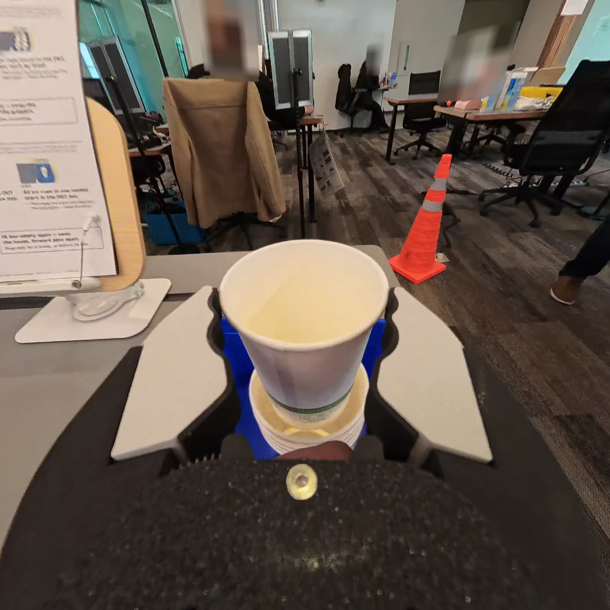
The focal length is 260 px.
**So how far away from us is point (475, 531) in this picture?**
4.3 cm or so.

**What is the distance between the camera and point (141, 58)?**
443.1 cm or so.

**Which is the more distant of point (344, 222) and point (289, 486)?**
The more distant is point (344, 222).

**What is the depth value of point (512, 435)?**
6.1 cm.

